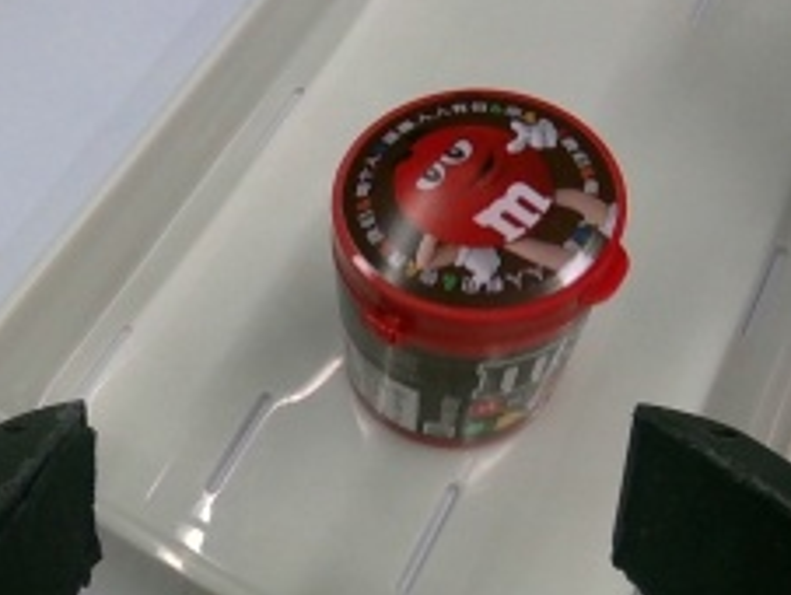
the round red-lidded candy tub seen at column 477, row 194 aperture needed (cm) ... 6.2
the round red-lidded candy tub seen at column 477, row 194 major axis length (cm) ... 9.1
